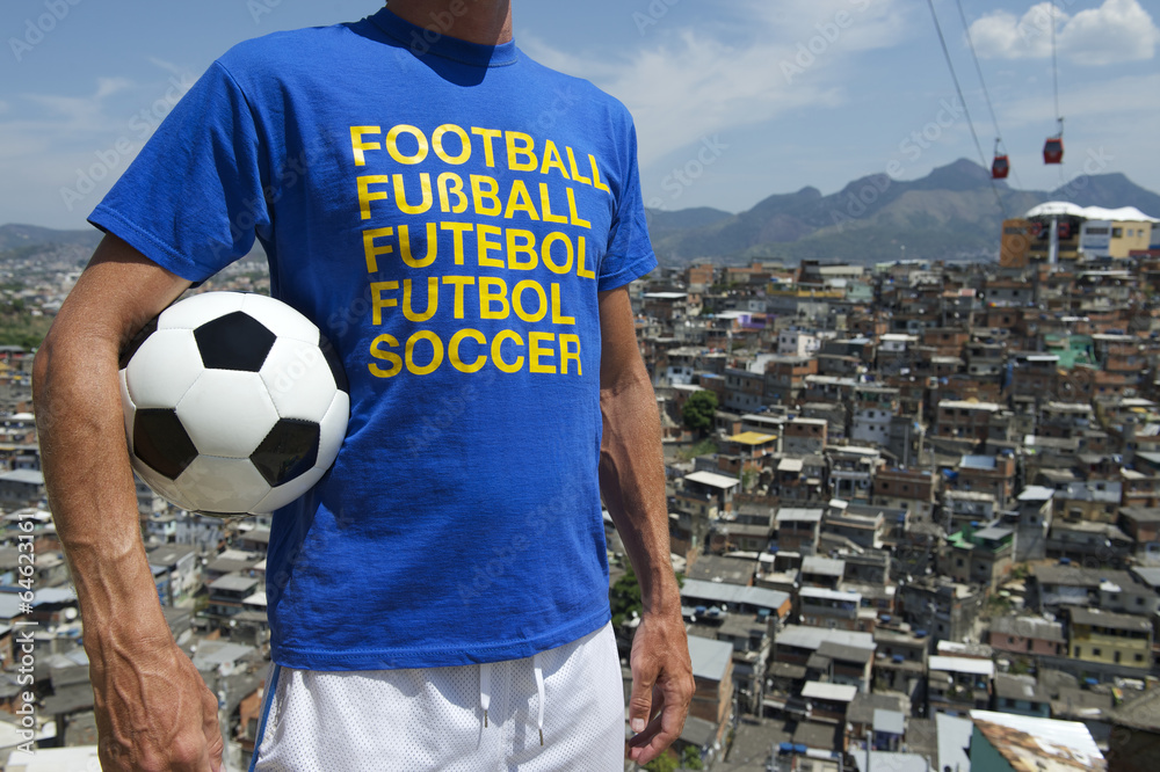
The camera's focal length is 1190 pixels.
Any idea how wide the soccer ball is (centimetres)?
22.3
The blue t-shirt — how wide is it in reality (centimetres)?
54.2
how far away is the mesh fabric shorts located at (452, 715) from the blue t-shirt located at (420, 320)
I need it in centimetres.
38.4
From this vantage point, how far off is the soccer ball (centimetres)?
115.6
